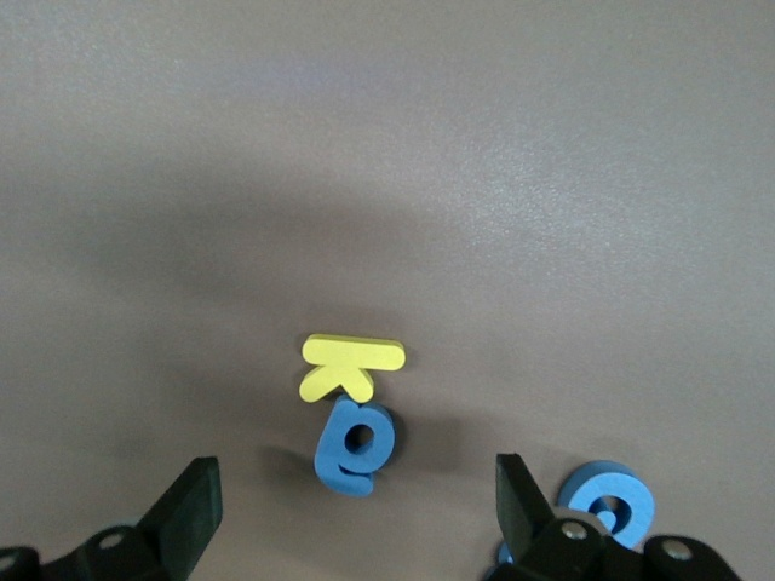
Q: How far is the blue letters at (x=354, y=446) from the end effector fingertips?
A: Around 0.006 m.
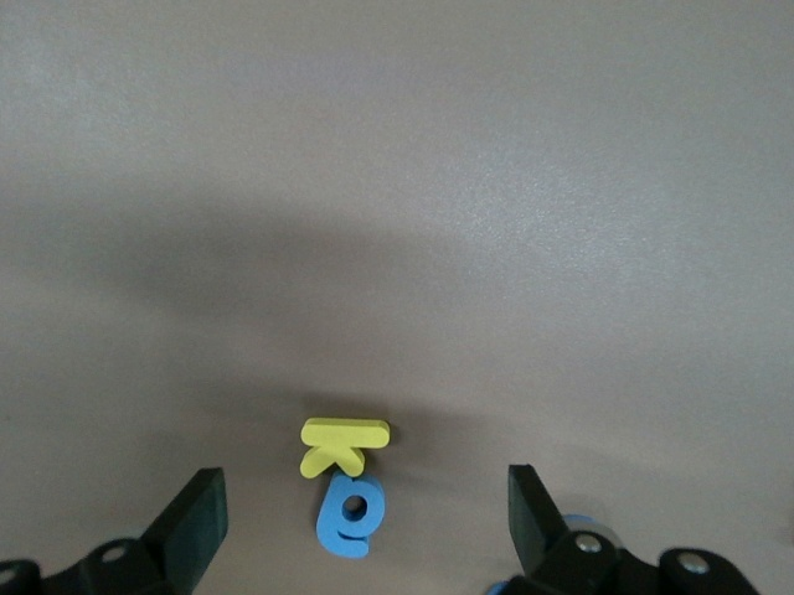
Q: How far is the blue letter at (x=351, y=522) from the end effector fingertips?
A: Around 0.038 m.
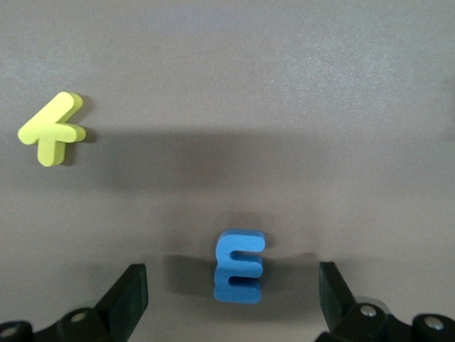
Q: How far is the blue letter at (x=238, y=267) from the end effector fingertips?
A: Around 0.016 m.
